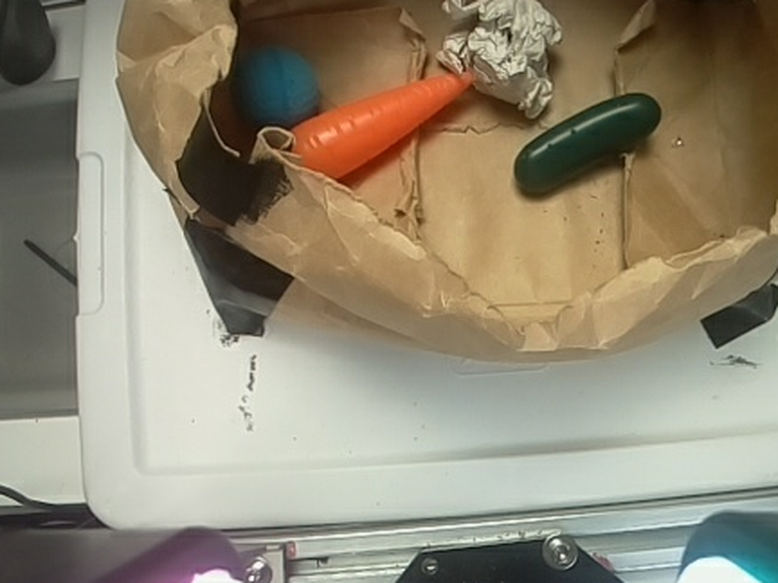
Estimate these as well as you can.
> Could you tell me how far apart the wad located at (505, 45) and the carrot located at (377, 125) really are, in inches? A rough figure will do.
3 inches
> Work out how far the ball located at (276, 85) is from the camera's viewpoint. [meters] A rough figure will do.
0.27 meters
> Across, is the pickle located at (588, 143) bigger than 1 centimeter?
yes
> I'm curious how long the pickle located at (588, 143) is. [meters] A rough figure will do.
0.07 meters
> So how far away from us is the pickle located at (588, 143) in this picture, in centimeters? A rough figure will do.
27 centimeters
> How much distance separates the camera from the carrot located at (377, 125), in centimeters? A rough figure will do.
28 centimeters
